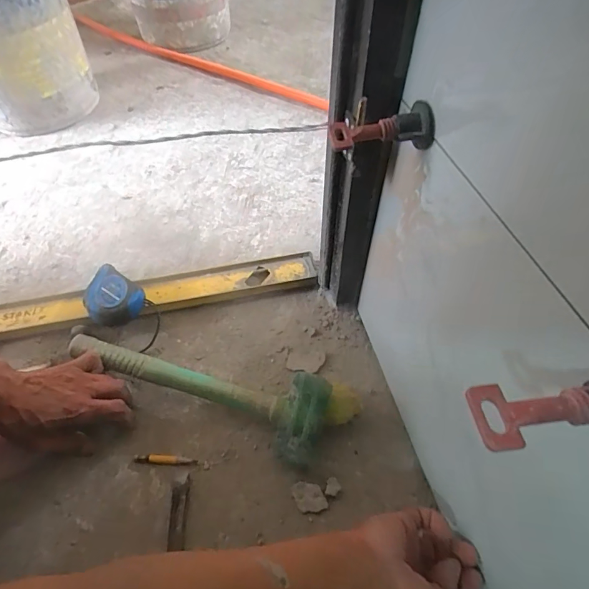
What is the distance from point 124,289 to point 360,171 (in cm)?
35.8

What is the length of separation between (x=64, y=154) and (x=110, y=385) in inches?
24.23

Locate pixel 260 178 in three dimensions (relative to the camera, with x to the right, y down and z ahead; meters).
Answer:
(-0.067, -0.225, 0.760)

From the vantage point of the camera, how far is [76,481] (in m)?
0.432

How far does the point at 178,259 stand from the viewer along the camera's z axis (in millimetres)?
639

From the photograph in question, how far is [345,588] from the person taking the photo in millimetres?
277

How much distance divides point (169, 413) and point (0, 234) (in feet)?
1.618

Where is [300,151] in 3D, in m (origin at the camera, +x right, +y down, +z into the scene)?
(0.011, -0.293, 0.808)

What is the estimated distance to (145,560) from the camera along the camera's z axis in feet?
0.742

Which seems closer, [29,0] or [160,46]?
[29,0]

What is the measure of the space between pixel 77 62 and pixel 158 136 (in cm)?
25.4

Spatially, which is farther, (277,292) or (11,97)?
(11,97)

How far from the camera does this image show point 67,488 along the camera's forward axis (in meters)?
0.429

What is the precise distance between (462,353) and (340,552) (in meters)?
0.185

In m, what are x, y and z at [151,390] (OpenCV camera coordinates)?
(-0.182, 0.122, 0.499)

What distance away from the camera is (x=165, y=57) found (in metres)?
1.094

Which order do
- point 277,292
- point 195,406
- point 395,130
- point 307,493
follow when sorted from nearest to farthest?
point 395,130, point 307,493, point 195,406, point 277,292

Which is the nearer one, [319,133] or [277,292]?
[277,292]

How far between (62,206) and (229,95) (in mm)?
488

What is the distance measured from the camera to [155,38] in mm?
1107

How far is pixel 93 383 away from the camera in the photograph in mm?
444

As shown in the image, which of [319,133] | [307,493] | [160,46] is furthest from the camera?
[160,46]

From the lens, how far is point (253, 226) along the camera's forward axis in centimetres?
68.2
